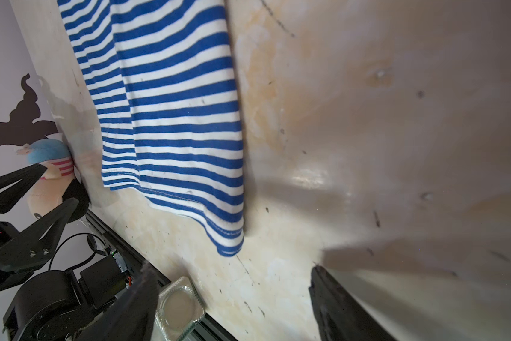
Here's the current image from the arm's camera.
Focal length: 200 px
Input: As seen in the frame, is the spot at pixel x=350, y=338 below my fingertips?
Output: Yes.
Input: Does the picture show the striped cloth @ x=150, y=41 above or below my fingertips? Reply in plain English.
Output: In the picture, the striped cloth @ x=150, y=41 is above the fingertips.
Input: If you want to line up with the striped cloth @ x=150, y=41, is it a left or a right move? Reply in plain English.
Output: From the hand's current position, the striped cloth @ x=150, y=41 is to the left.
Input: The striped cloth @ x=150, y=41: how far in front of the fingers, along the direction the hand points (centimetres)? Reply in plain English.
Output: In the gripper's forward direction, the gap from the tips to the striped cloth @ x=150, y=41 measures 7.7 centimetres.
